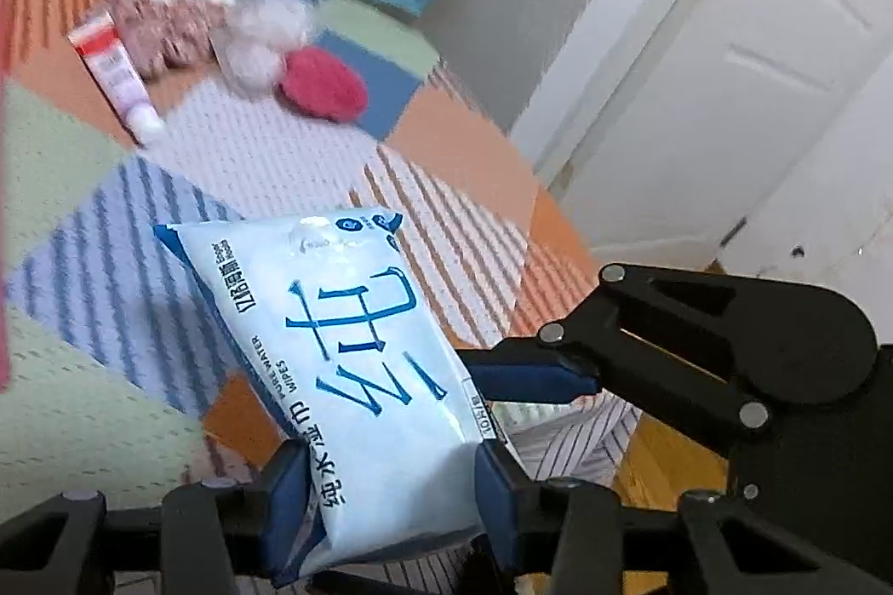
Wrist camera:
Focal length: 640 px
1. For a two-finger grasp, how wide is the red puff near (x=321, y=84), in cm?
~6 centimeters
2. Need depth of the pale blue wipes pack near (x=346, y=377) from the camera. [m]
~0.16 meters
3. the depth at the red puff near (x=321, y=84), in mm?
~394 millimeters
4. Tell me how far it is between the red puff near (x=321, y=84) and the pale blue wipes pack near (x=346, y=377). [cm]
~28 centimeters
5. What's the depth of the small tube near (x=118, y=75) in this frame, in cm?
~35 centimeters
